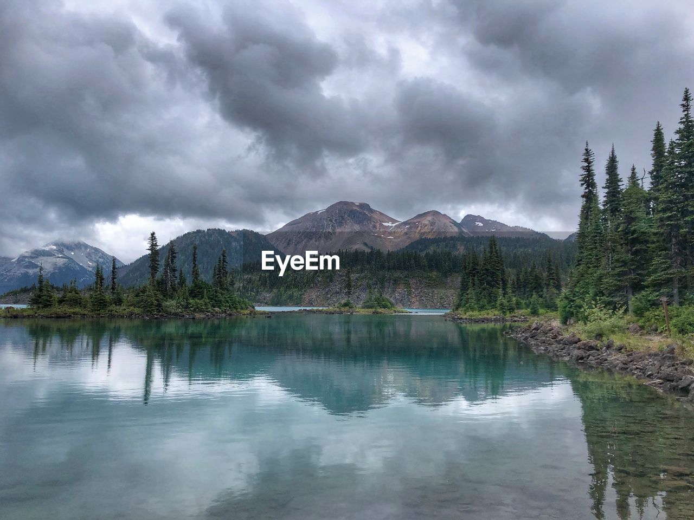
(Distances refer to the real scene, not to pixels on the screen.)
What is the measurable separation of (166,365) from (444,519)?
3700 centimetres

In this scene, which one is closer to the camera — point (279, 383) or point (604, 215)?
point (279, 383)

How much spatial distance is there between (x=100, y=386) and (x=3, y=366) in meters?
15.3

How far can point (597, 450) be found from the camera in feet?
63.8

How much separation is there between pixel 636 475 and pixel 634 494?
1862 millimetres

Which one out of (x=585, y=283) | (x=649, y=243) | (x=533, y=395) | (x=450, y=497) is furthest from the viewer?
(x=585, y=283)

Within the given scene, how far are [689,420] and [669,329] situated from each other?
81.5ft

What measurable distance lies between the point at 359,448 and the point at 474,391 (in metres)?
16.3

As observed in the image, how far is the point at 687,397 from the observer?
96.1ft

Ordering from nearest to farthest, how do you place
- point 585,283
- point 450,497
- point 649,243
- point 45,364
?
point 450,497 < point 45,364 < point 649,243 < point 585,283

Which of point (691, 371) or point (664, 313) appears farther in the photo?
point (664, 313)

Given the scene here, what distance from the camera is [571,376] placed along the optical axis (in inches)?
1545

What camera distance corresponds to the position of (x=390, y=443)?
68.0 ft

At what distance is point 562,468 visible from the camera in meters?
17.4

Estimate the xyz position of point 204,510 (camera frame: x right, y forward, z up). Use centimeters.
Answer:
(-428, 1401, -751)

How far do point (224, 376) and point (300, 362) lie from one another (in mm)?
11025

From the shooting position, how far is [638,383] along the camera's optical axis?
3497 centimetres

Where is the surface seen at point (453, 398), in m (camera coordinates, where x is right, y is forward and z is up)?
(7.09, 31.12, -9.26)

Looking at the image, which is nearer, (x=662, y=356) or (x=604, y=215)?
(x=662, y=356)

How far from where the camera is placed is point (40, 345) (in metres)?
59.4

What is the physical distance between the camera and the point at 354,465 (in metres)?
17.9

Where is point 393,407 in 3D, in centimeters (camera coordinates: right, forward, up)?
(284, 2834, -893)

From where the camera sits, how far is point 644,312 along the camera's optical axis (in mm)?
52500
